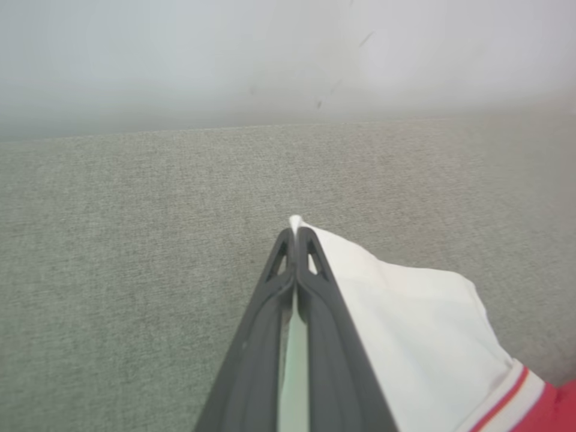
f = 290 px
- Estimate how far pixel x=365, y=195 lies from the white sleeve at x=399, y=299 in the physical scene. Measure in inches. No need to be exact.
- 3 in
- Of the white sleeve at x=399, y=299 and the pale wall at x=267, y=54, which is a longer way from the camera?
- The pale wall
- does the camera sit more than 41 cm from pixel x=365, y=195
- No
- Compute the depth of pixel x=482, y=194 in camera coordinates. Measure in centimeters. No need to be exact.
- 23 cm
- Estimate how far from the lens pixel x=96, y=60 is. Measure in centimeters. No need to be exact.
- 26 cm
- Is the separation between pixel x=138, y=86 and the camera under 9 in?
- No
